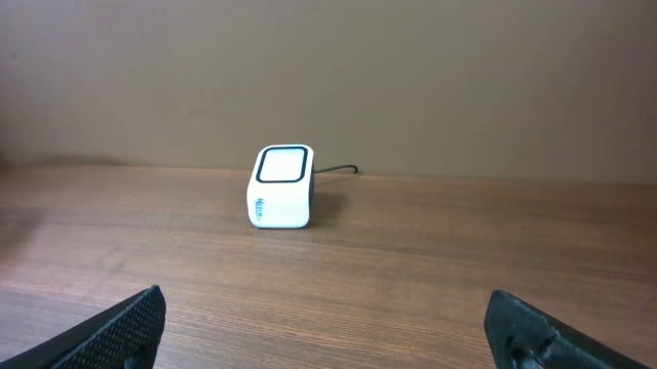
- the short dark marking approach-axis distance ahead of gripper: 34 centimetres
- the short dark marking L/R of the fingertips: Left
